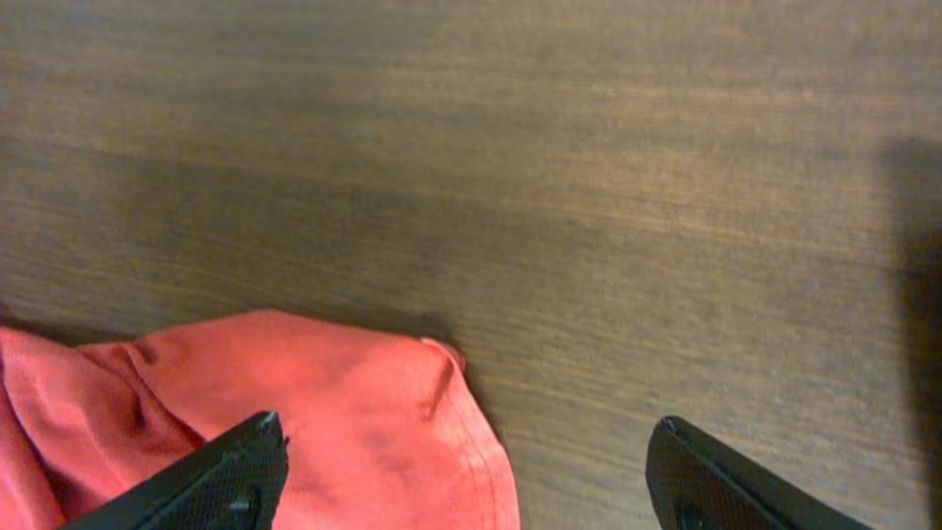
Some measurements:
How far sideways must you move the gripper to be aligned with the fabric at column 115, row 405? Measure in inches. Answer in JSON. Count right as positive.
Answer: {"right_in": -6.0}
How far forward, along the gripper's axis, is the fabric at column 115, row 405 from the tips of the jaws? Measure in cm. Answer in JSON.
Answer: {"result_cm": 8.7}
